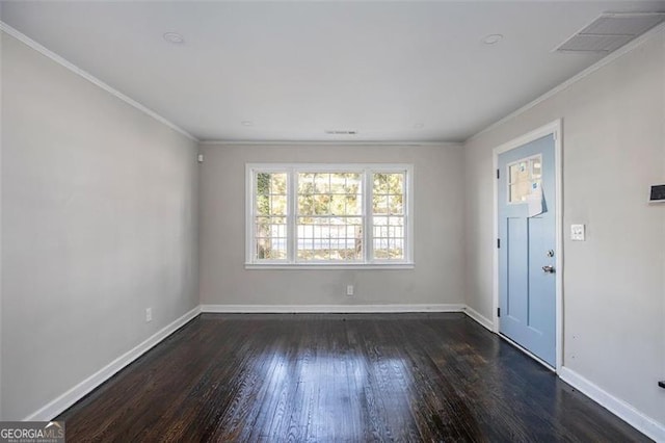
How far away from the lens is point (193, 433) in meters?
2.19

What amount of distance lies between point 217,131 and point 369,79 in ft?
8.08

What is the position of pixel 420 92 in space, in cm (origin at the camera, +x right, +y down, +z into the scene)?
(79, -116, 308)

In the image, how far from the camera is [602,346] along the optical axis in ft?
8.31

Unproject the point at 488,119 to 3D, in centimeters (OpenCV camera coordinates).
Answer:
(179, -117, 393)

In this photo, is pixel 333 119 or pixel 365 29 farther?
pixel 333 119

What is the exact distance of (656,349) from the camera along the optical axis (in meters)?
2.14

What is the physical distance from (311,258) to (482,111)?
2958 millimetres

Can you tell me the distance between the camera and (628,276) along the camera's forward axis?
2.33 m

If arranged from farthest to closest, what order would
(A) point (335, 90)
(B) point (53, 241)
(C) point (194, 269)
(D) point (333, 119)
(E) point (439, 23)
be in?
(C) point (194, 269) > (D) point (333, 119) > (A) point (335, 90) > (B) point (53, 241) > (E) point (439, 23)

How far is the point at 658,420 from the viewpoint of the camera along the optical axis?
2.11m

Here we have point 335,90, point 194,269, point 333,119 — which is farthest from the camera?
point 194,269

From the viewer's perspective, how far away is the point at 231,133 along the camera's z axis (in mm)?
4570

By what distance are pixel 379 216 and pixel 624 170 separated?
3.10 metres

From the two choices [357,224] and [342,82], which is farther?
[357,224]

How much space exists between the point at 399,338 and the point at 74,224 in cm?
331

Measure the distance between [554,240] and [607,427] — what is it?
57.3 inches

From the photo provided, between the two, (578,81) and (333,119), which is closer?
(578,81)

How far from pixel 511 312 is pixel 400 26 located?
3214 mm

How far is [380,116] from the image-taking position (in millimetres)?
3795

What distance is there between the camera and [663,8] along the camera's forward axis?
191cm

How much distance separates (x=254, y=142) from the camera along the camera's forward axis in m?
5.00

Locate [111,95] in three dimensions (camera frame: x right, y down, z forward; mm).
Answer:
(-1946, -1112, 3029)
